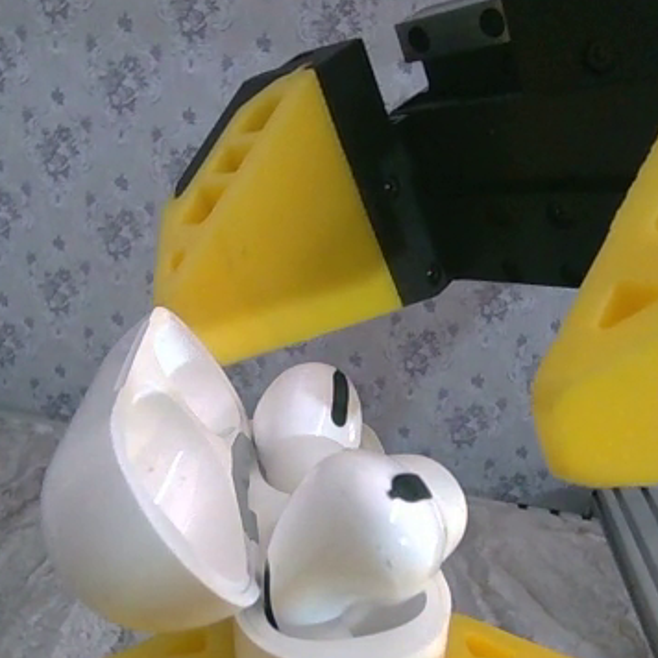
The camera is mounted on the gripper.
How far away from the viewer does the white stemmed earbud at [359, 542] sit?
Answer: 6 cm
